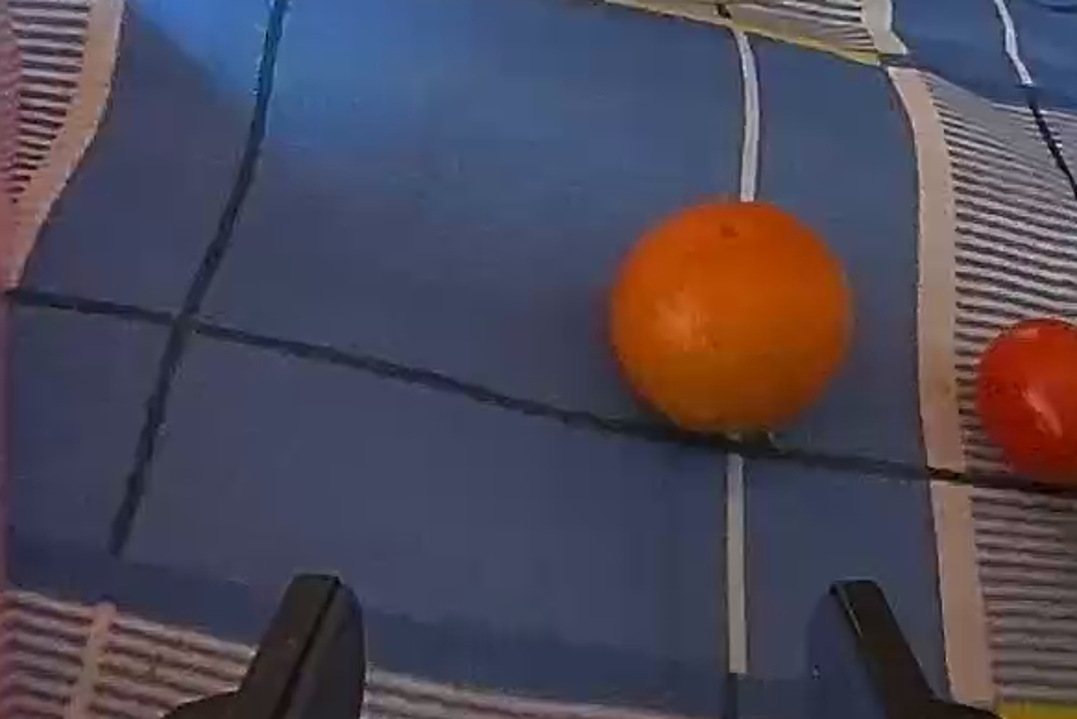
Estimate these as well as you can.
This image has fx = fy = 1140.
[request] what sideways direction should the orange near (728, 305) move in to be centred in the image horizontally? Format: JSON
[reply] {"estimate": "left"}
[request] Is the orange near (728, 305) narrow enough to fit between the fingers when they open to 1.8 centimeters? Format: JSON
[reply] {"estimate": false}
